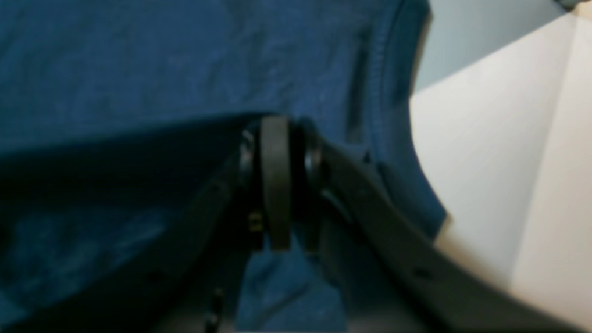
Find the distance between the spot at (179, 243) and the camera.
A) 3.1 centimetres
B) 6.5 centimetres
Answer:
B
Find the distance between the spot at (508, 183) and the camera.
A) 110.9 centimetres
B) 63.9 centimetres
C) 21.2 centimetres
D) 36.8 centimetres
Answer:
C
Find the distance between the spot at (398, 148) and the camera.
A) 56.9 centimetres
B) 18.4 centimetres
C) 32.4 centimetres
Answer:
B
